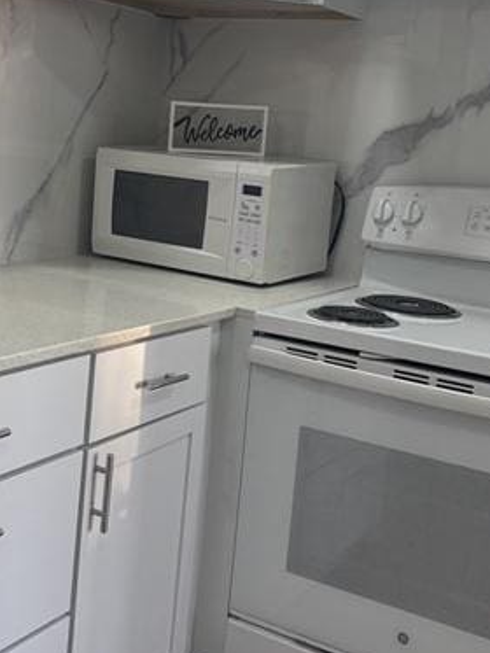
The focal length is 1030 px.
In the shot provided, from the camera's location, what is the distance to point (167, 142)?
2725mm

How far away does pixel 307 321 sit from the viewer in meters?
1.98

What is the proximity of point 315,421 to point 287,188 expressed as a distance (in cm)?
59

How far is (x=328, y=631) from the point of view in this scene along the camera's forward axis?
6.59 feet

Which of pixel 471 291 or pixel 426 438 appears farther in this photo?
pixel 471 291

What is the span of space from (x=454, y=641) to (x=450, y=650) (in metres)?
0.02

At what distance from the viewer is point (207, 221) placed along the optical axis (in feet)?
7.64

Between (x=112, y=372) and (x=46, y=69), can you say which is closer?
(x=112, y=372)

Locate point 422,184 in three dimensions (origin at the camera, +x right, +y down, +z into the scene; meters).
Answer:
(0.42, -0.34, 2.44)

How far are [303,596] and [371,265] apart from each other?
815 mm

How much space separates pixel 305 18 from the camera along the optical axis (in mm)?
2537

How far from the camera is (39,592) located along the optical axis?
168 cm

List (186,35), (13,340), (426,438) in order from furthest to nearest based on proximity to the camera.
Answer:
1. (186,35)
2. (426,438)
3. (13,340)

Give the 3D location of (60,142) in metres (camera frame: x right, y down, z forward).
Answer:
(-0.45, -0.45, 2.44)

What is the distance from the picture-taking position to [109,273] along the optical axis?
232cm

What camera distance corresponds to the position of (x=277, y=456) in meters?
2.03

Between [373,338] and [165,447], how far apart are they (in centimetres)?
44

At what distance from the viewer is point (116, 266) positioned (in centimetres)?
242

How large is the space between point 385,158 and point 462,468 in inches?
36.6

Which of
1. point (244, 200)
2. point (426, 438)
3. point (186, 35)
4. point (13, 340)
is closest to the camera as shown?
point (13, 340)

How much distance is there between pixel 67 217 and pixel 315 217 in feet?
2.00

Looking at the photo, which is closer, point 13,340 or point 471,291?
point 13,340

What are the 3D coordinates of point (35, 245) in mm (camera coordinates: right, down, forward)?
(-499, -191, 2413)
